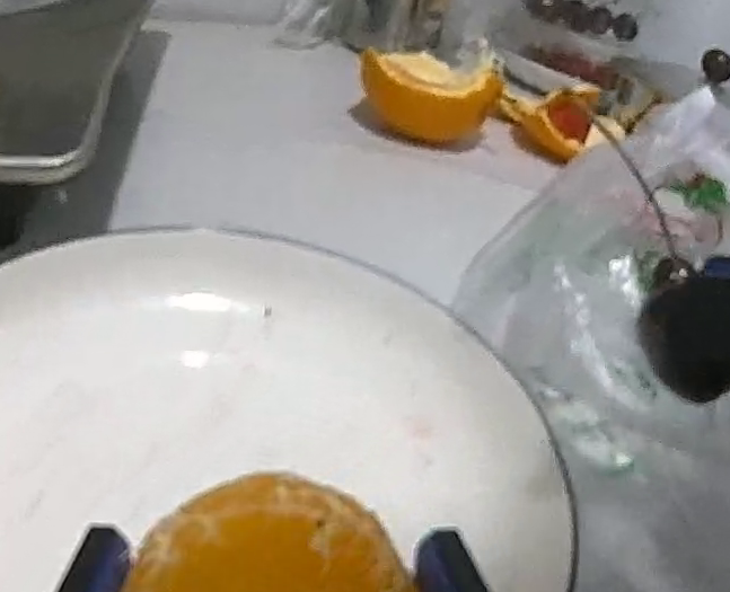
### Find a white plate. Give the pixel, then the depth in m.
1,411, 0.17 m

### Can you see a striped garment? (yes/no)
No.

